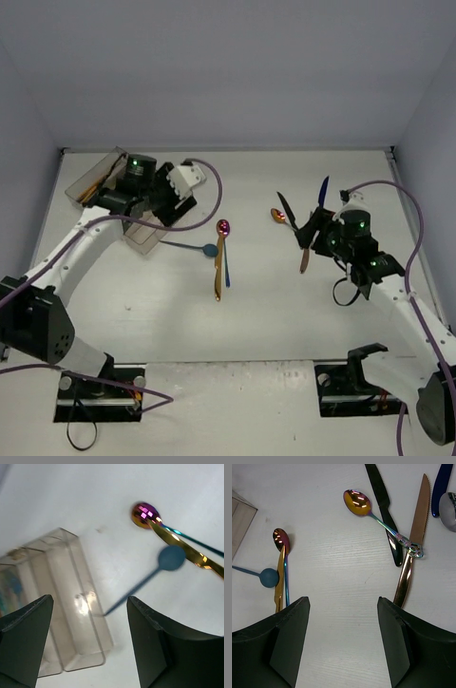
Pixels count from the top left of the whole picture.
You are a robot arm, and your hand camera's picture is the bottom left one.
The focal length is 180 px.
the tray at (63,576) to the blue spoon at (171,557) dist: 0.207 m
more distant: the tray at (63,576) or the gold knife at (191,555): The tray
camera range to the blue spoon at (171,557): 0.311 m
